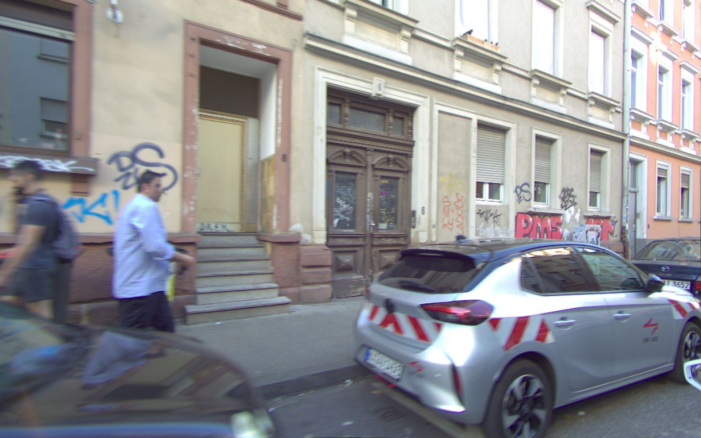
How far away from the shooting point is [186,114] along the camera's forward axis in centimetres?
504

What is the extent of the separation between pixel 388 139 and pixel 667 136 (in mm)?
13372

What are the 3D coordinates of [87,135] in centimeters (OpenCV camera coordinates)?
(-330, -102, 447)

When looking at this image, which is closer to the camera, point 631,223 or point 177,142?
point 177,142

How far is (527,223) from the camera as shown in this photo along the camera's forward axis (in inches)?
363

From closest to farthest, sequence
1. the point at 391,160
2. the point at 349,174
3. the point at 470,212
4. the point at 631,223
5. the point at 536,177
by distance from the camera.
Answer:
1. the point at 349,174
2. the point at 391,160
3. the point at 470,212
4. the point at 536,177
5. the point at 631,223

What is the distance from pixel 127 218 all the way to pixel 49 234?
1027 millimetres

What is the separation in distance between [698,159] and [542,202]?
1111 centimetres

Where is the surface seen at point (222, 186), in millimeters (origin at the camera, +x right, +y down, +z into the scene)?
(-2296, -596, 6304)

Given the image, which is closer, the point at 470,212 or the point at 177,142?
the point at 177,142

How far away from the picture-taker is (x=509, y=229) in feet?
28.7

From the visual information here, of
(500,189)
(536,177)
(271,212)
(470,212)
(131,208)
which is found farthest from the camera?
(536,177)

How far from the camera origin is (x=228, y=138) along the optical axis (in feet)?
20.8

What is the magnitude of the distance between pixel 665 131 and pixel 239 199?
52.1 feet

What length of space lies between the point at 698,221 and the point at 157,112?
68.2 ft

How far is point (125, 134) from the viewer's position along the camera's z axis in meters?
4.67

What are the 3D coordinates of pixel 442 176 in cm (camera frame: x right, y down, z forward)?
(189, -93, 763)

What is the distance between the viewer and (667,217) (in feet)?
45.5

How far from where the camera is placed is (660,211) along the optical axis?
13740 millimetres

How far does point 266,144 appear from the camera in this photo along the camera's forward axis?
20.0 ft

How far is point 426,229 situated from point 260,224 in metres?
3.33

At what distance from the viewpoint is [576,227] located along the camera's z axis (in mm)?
9756
